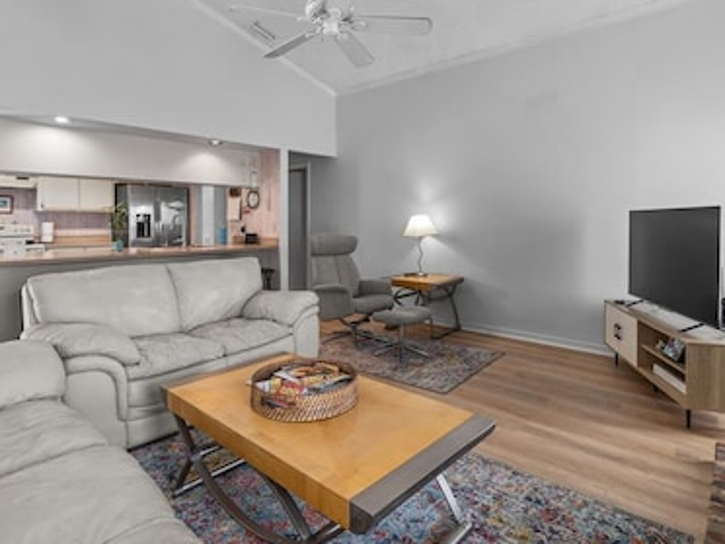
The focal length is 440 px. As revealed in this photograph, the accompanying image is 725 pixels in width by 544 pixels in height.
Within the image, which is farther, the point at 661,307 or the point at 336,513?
the point at 661,307

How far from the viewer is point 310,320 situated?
11.0 feet

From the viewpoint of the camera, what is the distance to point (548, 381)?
3.41 metres

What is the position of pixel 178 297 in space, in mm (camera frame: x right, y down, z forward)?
(-1335, 162, 3103)

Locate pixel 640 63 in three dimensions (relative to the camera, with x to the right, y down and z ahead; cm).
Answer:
(228, -175, 360)

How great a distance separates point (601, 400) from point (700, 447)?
61 centimetres

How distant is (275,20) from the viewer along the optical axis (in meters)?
4.13

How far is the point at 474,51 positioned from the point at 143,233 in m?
4.41

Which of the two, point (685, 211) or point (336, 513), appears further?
point (685, 211)

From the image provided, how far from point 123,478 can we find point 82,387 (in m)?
1.10

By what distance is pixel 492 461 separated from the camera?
2353mm

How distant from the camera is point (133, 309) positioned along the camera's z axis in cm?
281

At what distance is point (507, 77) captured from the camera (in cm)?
425

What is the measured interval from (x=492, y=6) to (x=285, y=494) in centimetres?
394

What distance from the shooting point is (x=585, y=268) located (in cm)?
405

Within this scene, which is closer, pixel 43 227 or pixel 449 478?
pixel 449 478

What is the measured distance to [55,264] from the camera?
3481 millimetres

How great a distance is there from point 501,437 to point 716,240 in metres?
1.67

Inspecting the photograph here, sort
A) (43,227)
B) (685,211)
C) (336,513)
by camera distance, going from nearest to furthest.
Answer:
(336,513) → (685,211) → (43,227)

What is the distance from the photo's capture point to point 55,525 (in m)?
1.12

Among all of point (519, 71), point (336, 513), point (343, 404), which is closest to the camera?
point (336, 513)

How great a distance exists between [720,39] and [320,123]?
397 centimetres

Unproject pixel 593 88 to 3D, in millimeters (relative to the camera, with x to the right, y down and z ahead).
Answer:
(2008, -1633, 3826)
